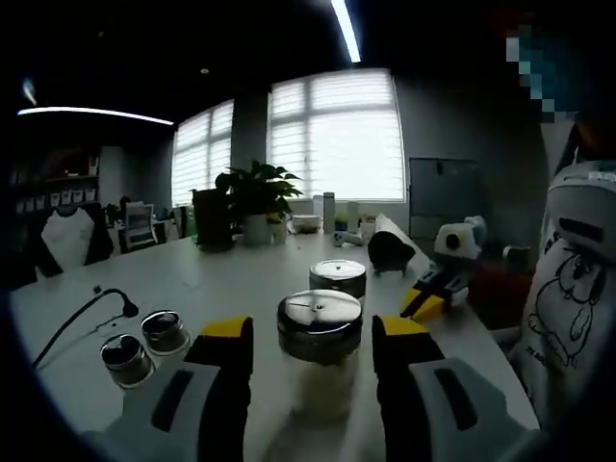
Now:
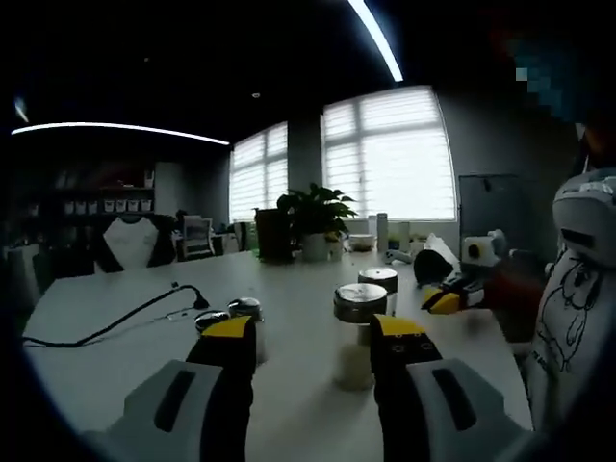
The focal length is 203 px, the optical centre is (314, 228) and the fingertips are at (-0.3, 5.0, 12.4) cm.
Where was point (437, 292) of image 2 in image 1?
[417, 294]
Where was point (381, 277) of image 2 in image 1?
[344, 276]
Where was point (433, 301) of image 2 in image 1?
[415, 307]
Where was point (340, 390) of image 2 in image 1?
[301, 424]
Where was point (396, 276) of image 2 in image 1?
[363, 274]
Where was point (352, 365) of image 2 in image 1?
[314, 391]
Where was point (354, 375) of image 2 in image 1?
[317, 405]
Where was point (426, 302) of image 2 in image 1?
[407, 308]
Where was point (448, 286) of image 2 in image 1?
[424, 283]
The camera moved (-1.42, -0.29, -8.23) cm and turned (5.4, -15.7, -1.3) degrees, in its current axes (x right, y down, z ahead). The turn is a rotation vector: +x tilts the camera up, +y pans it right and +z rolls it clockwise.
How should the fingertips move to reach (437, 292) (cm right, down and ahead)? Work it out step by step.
Match in image 1: (417, 294)
Lens distortion: too large to triangulate
Depth by eye ≈ 25.4 cm
Right of the camera ≈ 18.7 cm
Down from the camera ≈ 9.6 cm
Offset = (right, down, depth) - fingertips = (18.7, 9.6, 25.4) - (-0.3, 5.0, 12.4) = (19.0, 4.6, 13.0) cm
Between the fingers? no
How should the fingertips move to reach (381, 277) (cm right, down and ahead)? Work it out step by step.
Match in image 1: (344, 276)
Lens distortion: too large to triangulate
Depth by eye ≈ 23.6 cm
Right of the camera ≈ 8.4 cm
Down from the camera ≈ 6.1 cm
Offset = (right, down, depth) - fingertips = (8.4, 6.1, 23.6) - (-0.3, 5.0, 12.4) = (8.7, 1.1, 11.2) cm
Between the fingers? no
